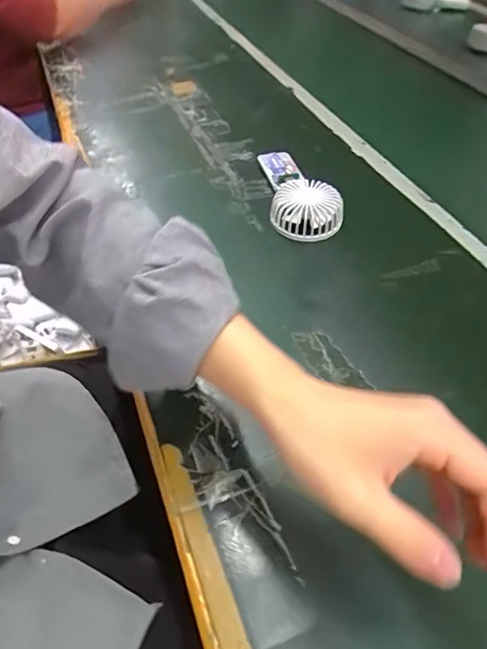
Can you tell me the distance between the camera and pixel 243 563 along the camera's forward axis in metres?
0.35

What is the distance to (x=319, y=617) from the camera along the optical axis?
1.095ft

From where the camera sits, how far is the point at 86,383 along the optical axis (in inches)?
22.82

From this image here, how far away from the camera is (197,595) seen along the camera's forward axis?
12.89 inches

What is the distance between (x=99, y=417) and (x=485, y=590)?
41.9 centimetres

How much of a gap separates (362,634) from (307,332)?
259mm

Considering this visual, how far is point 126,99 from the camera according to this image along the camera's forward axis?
2.757 feet

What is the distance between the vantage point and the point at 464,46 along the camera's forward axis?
3.728ft

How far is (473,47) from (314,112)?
589 mm

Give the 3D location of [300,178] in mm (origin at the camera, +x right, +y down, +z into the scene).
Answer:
(75, -192, 622)

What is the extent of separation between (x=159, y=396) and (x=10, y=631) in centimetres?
21.4

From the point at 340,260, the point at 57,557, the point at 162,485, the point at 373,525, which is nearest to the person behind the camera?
the point at 373,525

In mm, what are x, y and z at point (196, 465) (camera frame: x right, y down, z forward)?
(-38, 115, 386)

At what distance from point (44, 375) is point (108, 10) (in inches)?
37.17

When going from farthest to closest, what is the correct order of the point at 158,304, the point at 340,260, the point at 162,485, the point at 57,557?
the point at 340,260, the point at 57,557, the point at 162,485, the point at 158,304

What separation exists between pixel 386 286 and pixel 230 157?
0.32 metres

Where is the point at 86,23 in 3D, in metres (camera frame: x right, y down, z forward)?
(-0.349, -0.673, 1.057)

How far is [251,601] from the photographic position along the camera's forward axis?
1.126 ft

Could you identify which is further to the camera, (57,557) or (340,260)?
(340,260)

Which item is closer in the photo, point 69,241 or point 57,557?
point 69,241

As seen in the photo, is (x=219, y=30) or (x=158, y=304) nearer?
(x=158, y=304)

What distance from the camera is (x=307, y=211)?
57.2 centimetres

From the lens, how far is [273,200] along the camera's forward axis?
0.61m
